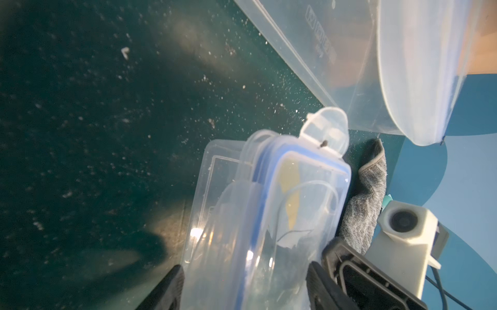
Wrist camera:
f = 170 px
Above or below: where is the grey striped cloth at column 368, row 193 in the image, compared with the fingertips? Above.
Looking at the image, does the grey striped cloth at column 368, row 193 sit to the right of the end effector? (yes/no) Yes.
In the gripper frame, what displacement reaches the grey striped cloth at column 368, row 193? Right 19.4 cm / down 6.8 cm / forward 16.5 cm.
